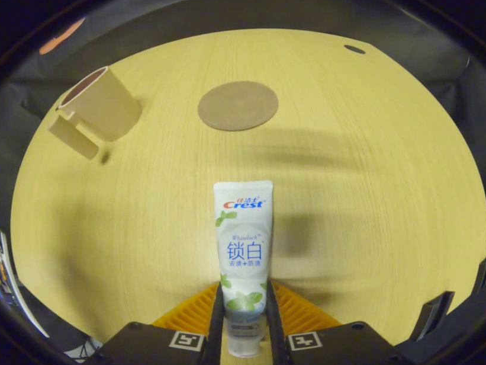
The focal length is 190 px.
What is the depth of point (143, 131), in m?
0.194
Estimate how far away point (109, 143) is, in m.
0.197
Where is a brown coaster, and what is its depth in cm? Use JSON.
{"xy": [238, 104], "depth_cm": 19.0}
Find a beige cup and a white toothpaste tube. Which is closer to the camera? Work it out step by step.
Beige cup: at (112, 109), depth ≈ 15.1 cm
White toothpaste tube: at (248, 278), depth ≈ 11.5 cm
Depths: 11.5 < 15.1
Closer: white toothpaste tube
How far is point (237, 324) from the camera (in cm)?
11.3
